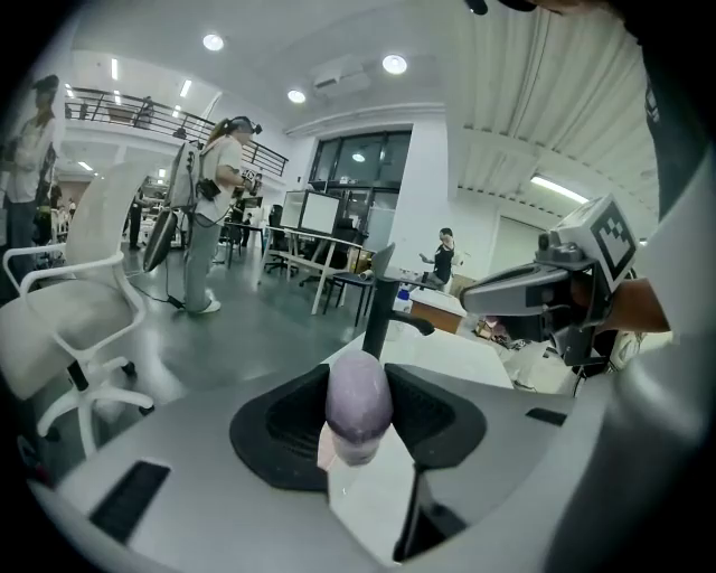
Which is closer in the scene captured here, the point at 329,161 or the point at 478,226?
the point at 478,226

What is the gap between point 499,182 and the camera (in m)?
2.290

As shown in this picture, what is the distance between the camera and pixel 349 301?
7.240 ft

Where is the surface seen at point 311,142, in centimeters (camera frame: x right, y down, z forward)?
(-156.5, -503.0, 492.2)

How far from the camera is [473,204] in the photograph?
3079mm

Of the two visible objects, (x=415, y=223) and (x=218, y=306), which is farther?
(x=415, y=223)

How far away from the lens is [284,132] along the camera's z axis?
4774mm

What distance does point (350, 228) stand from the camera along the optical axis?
258.2 centimetres

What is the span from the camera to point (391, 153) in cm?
410.5

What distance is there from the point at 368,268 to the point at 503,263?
10.375 ft

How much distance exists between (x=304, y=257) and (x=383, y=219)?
2.858 meters

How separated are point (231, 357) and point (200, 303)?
0.624 meters

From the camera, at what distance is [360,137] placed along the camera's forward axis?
445.9 centimetres

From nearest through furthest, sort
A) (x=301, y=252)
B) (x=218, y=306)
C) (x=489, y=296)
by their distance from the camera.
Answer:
(x=489, y=296), (x=218, y=306), (x=301, y=252)

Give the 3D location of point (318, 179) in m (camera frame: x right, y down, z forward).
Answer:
(-1.302, -3.638, 5.334)

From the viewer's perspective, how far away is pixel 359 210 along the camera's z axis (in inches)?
185.02

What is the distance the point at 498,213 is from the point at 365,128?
431.8 cm

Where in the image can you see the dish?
(326, 449)
